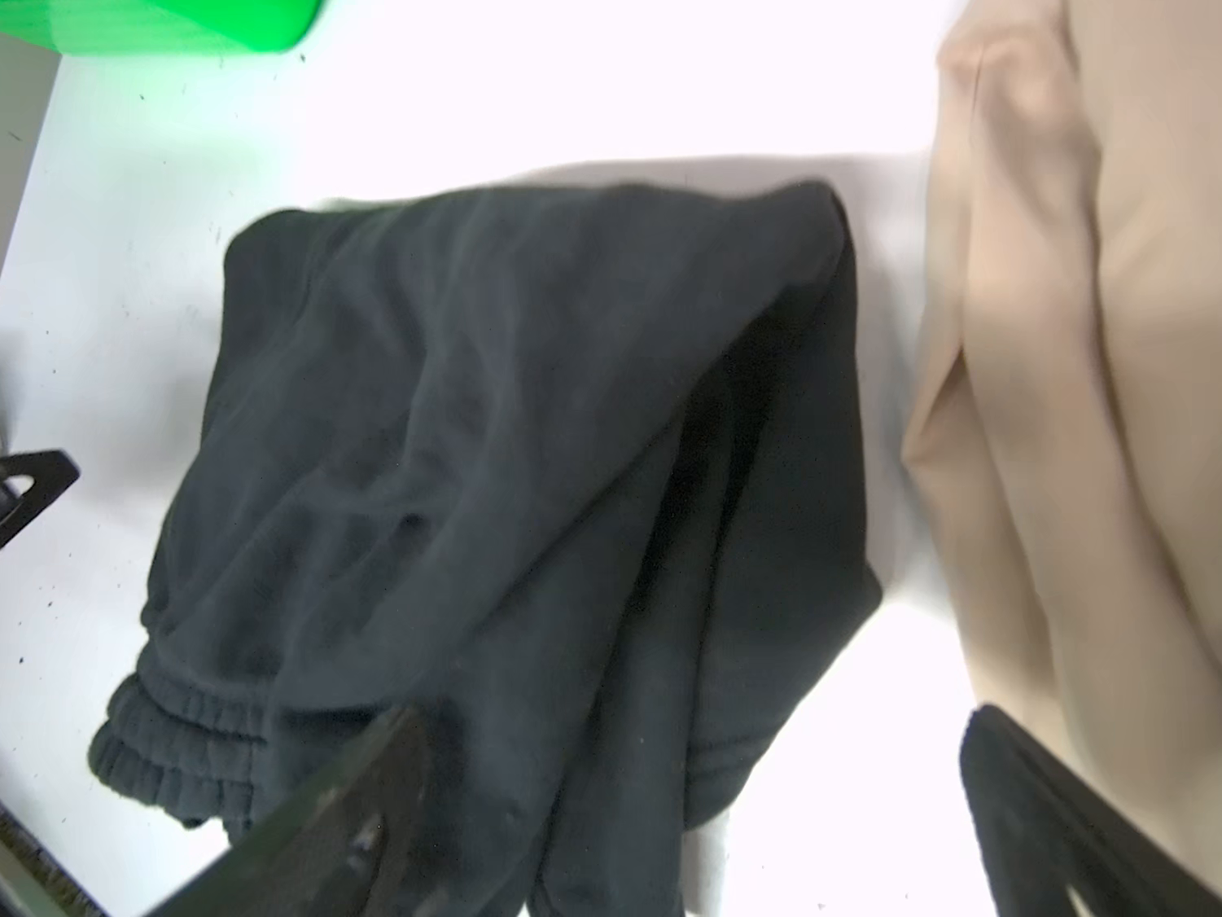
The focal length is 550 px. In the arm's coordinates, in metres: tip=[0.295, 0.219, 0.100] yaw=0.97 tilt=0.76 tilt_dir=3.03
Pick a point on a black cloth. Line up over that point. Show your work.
Black cloth: pixel (520, 504)
Where the gripper would land: (785, 652)
Offset right in the picture ≈ -0.050 m
Offset up in the picture ≈ 0.039 m
Picture right, in the arm's axes = (cos(yaw), sin(yaw)) = (cos(0.97), sin(0.97)) = (0.565, 0.825)
Picture up, in the arm's axes = (-sin(yaw), cos(yaw)) = (-0.825, 0.565)
Move = offset right · picture right + offset up · picture up = -0.050 · (0.565, 0.825) + 0.039 · (-0.825, 0.565) = (-0.060, -0.019) m
Target = tip + move = (0.295, 0.219) + (-0.060, -0.019) = (0.235, 0.200) m
Length of the move = √((-0.060)² + (-0.019)²) = 0.063 m
Lined up to begin with (within 0.02 m)? 0.063 ≥ 0.02, so no
